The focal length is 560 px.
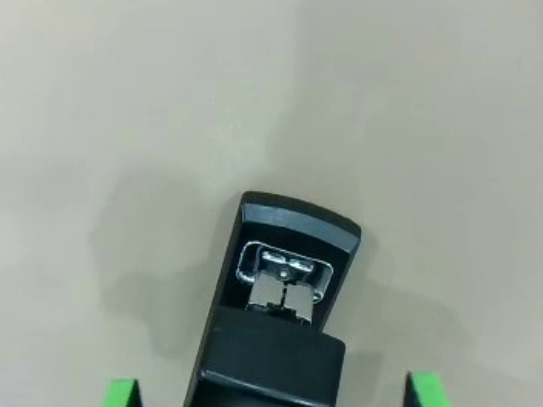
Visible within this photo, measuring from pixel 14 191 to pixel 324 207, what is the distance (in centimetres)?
8.9

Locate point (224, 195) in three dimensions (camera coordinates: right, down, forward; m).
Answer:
(-0.012, -0.002, 0.147)

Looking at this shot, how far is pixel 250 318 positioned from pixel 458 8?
0.08 m

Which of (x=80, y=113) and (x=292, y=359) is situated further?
(x=80, y=113)

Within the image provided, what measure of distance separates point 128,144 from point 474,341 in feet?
0.38

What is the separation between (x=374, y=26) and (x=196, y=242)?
0.07 m

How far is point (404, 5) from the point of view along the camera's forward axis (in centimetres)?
12.2

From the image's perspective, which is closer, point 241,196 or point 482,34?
point 482,34

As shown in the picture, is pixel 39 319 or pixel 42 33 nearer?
pixel 42 33

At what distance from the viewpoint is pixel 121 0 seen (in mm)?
128

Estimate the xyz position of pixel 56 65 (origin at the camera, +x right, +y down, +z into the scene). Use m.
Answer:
(-0.055, -0.036, 0.135)

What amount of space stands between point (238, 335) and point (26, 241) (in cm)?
8.8

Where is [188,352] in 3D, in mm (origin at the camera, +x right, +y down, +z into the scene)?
(-26, 47, 171)

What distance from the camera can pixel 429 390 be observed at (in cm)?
12.3

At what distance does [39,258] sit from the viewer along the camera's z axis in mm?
161

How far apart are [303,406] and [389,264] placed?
0.06 meters

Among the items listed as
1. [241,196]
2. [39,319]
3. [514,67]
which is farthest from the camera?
[39,319]

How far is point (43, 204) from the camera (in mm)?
153

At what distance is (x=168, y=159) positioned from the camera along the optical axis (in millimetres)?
144

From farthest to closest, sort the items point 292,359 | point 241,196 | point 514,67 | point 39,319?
1. point 39,319
2. point 241,196
3. point 514,67
4. point 292,359

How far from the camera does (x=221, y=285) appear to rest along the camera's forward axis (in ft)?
0.48

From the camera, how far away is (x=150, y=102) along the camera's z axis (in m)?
0.14

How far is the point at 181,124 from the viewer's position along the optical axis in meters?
0.14
